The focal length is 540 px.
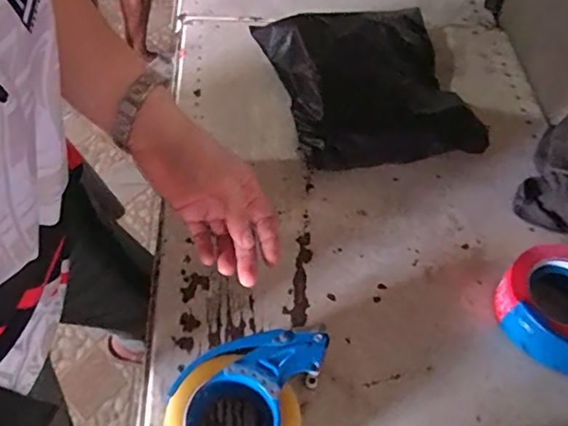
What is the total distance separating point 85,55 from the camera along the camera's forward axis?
0.384 meters

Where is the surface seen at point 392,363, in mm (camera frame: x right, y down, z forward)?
(111, 155, 553)

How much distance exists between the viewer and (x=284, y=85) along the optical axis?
0.750m

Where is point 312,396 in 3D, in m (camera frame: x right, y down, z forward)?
(0.028, 0.181, 0.525)

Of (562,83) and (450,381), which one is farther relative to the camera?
(562,83)

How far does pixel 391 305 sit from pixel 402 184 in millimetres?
176

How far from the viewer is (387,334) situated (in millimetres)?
573

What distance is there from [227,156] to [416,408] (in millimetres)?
317

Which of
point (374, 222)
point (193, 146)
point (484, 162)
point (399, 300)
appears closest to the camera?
point (193, 146)

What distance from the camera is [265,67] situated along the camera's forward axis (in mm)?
788

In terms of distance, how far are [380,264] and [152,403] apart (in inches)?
11.50

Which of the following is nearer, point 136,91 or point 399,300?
point 136,91

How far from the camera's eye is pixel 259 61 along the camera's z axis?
0.800m

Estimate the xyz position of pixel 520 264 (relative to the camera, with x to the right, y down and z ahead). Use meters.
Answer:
(0.252, 0.055, 0.582)

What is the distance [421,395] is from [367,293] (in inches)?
4.74

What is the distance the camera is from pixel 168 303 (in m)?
0.571

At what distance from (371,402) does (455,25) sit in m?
0.671

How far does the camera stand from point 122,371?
4.182 ft

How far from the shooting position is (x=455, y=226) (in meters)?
0.666

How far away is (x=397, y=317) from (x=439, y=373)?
7.0 cm

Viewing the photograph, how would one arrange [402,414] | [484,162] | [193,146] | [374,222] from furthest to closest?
[484,162], [374,222], [402,414], [193,146]

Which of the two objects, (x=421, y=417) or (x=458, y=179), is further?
(x=458, y=179)

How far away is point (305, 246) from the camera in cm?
62.9
